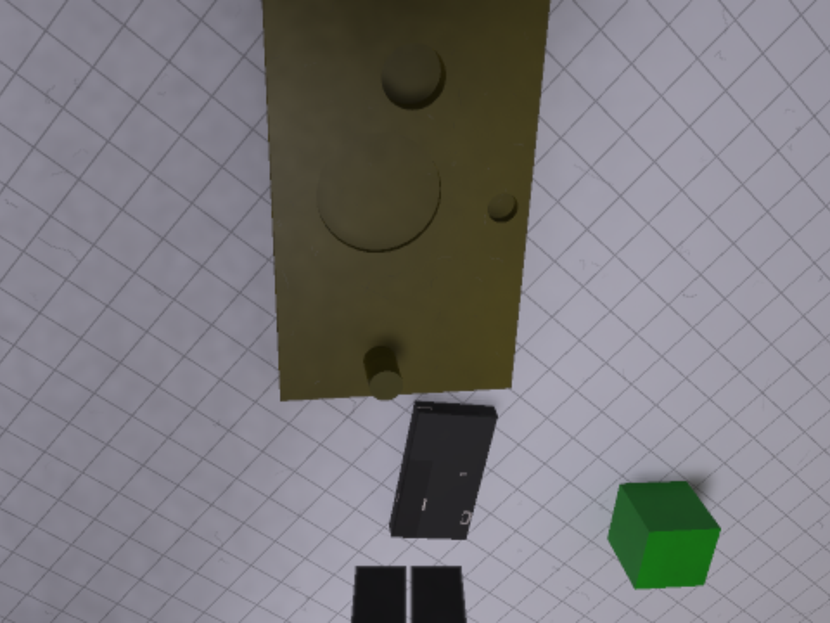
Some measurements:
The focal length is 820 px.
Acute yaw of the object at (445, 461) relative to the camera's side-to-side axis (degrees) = 80 degrees
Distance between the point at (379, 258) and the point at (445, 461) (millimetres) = 123 mm
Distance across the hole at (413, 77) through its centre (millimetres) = 27 mm
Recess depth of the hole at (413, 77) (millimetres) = 12 mm
